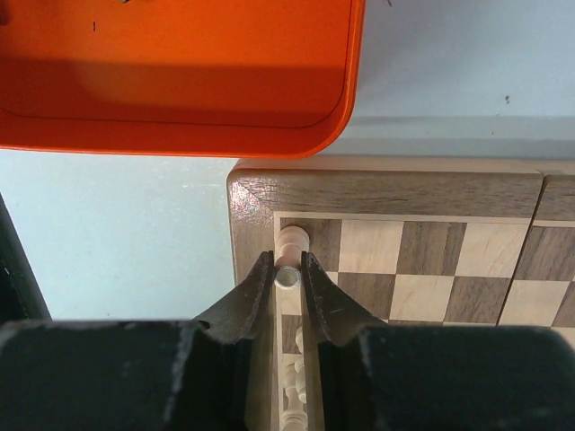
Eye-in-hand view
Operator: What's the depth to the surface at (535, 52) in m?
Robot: 0.153m
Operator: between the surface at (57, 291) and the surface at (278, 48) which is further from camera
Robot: The surface at (57, 291)
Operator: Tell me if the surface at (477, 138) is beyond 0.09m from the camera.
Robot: Yep
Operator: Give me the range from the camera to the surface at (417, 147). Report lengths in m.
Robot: 0.175m
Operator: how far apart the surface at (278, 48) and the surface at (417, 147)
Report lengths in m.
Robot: 0.082m
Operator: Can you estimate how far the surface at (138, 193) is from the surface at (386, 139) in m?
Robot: 0.138m
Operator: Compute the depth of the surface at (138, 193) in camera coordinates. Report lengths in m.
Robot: 0.198m
